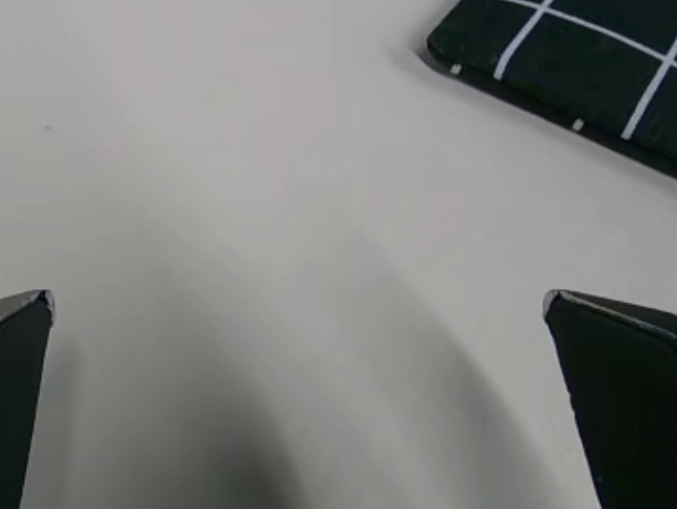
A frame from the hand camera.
distance from camera to the point at (522, 182)? No need to be exact.
=> 19 cm
the point at (458, 36) further than 10 cm from cam
=> yes
I need to know if the pouch near (668, 8) is closer than 10 cm to the camera.
=> no
Compute the depth of the point at (451, 55) in camera coordinates. No need to be exact.
=> 21 cm
Relative to the camera, is the point at (566, 59) nearer than the point at (120, 277)?
=> no
Give me the range from the camera to the point at (324, 122). No need to be exact.
=> 19 cm
please estimate depth for the point at (10, 504)
No need to be exact.
=> 8 cm
Measure the point at (120, 277) to the pouch near (668, 8), straight line. No need to be exact.
=> 17 cm
